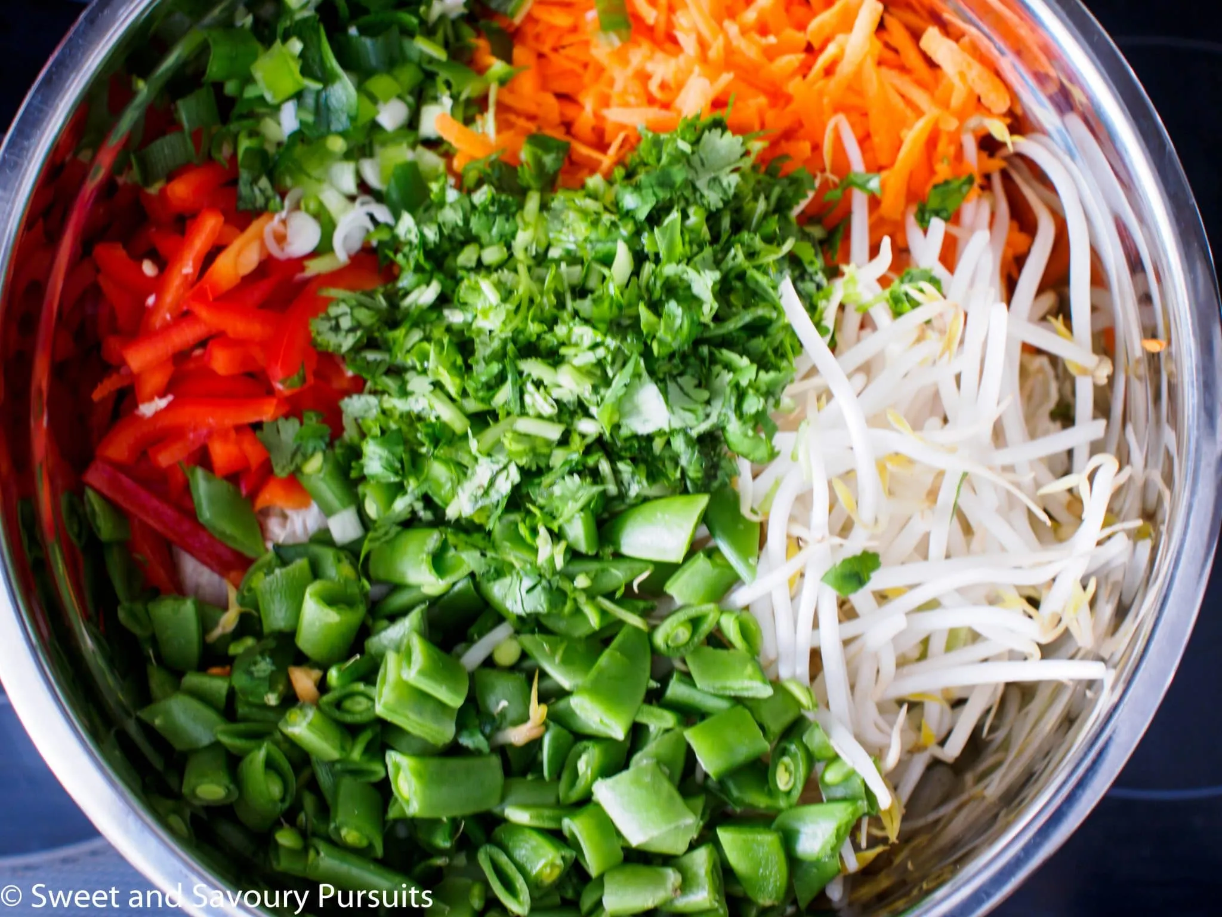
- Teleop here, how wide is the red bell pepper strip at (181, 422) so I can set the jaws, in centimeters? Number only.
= 0.7
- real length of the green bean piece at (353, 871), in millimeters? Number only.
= 23
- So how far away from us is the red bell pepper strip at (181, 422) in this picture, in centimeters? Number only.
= 27.2
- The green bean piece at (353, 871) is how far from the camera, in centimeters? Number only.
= 24.6
